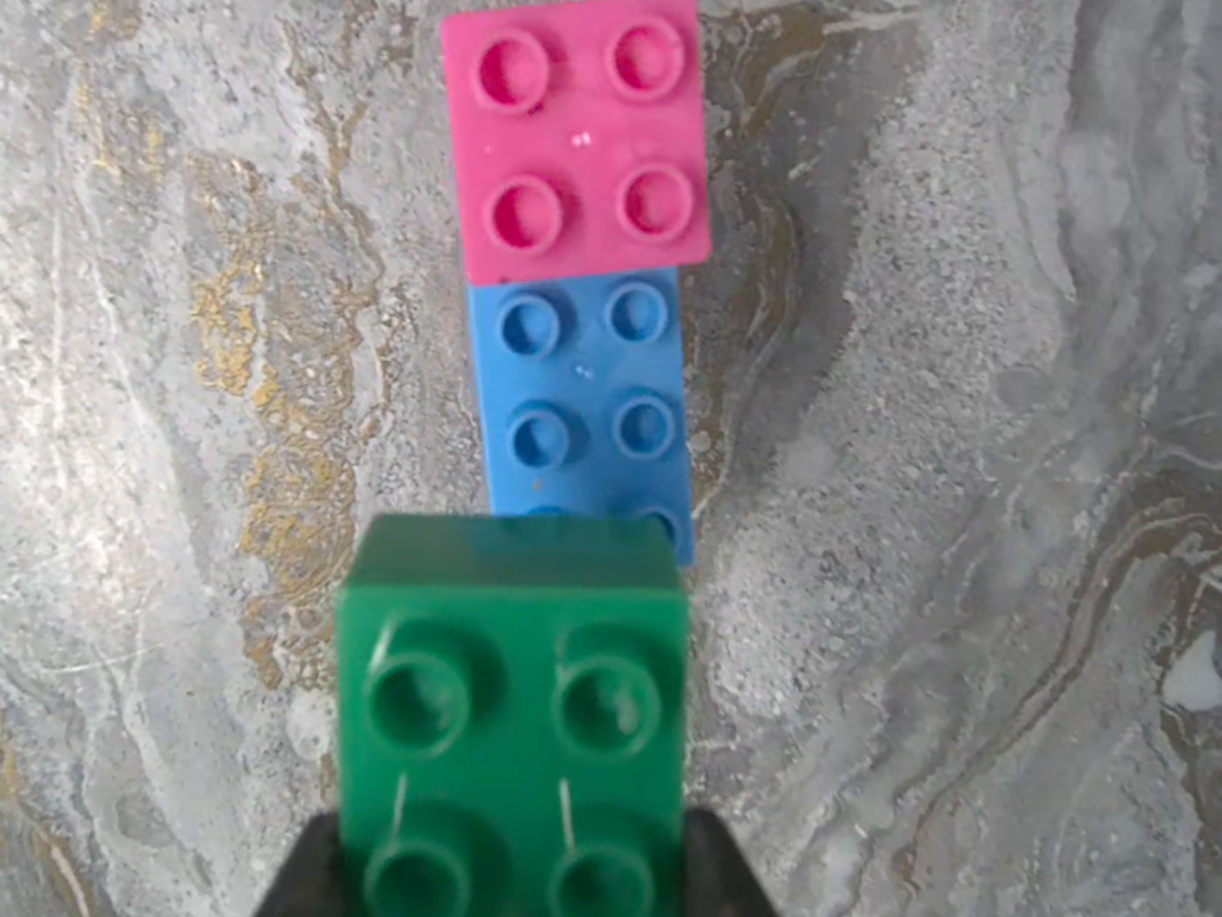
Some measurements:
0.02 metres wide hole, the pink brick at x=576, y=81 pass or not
Nope
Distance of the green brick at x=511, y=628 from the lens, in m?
The green brick at x=511, y=628 is at a depth of 0.079 metres.
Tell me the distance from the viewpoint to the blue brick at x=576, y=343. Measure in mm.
The camera sees the blue brick at x=576, y=343 at a depth of 122 millimetres.
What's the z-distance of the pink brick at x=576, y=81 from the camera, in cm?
Looking through the camera, the pink brick at x=576, y=81 is about 11.5 centimetres away.
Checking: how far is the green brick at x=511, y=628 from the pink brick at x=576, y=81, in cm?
The direct distance between the green brick at x=511, y=628 and the pink brick at x=576, y=81 works out to 6.4 centimetres.
